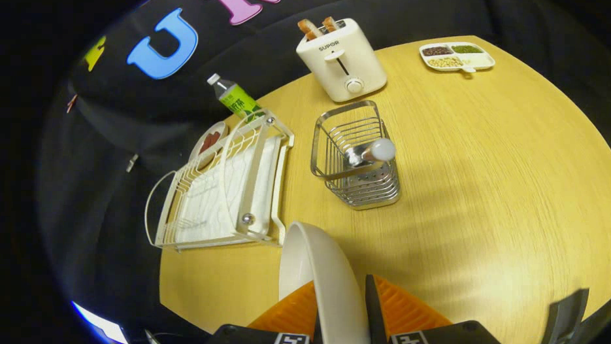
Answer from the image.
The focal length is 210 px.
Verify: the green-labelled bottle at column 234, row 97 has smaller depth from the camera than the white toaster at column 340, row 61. no
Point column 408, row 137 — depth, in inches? 11.2 in
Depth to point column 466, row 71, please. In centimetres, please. 27.6 cm
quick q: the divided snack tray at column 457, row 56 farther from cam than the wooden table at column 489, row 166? yes
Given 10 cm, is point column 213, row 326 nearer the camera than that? no
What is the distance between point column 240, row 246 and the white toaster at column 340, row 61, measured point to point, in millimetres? 414 mm
